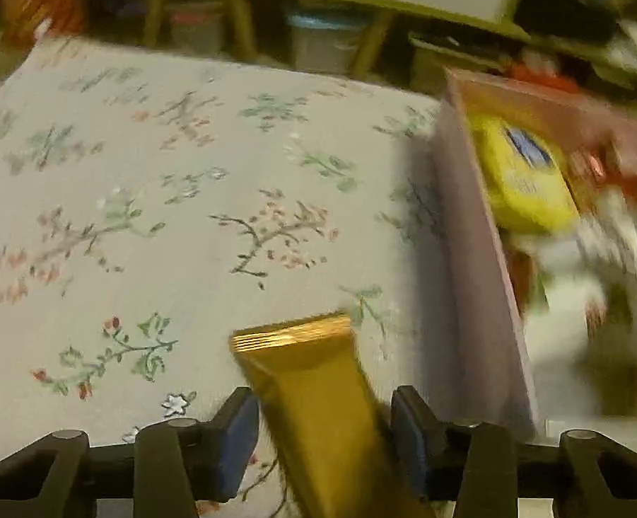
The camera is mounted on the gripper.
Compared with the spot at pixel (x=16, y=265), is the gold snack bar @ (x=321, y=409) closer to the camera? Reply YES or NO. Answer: YES
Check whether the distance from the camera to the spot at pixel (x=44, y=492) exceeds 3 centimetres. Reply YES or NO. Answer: YES
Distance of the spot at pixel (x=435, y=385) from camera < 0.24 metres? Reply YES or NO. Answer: YES
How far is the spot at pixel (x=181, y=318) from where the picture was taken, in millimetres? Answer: 189 millimetres
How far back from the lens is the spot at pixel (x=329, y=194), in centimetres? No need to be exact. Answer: 25 centimetres
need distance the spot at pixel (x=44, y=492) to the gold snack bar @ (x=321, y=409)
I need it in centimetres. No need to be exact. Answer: 9 centimetres
